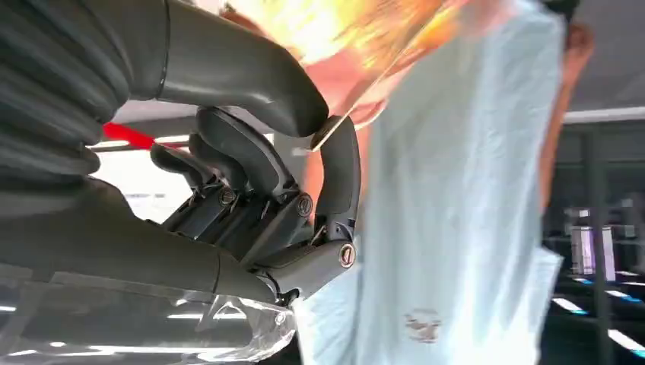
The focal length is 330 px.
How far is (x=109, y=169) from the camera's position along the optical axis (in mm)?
3361

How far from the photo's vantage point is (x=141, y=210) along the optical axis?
3159mm
